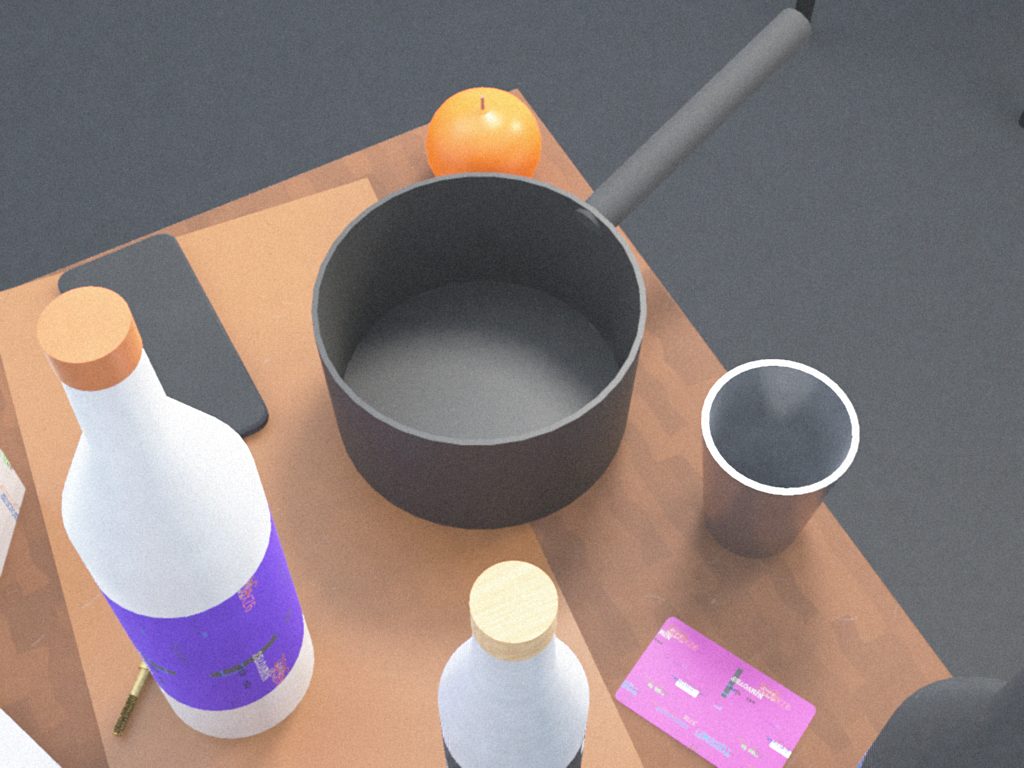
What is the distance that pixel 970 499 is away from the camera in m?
1.78

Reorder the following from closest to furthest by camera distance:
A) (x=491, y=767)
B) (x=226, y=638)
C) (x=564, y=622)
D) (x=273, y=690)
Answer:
1. (x=491, y=767)
2. (x=226, y=638)
3. (x=273, y=690)
4. (x=564, y=622)

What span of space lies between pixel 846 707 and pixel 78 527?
384 millimetres

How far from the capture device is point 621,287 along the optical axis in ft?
2.46

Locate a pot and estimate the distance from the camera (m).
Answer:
[503,322], 0.814 m

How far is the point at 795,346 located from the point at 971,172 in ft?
1.40

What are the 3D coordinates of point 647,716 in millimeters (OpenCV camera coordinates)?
(67, 164, 692)

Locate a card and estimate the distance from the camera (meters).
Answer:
(714, 701), 0.696 meters

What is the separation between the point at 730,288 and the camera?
195.9 centimetres

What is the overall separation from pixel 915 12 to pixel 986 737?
6.579 ft

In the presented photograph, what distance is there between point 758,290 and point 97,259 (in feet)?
4.17

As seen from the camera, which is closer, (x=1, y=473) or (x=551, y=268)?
(x=1, y=473)

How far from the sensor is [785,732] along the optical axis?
2.255 feet

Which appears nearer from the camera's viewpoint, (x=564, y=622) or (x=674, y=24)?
(x=564, y=622)

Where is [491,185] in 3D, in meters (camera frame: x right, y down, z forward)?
(-0.011, -0.108, 0.760)

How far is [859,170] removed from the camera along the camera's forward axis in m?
2.07

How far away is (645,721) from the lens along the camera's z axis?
0.69 meters

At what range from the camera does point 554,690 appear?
521mm

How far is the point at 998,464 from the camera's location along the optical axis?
180.8cm
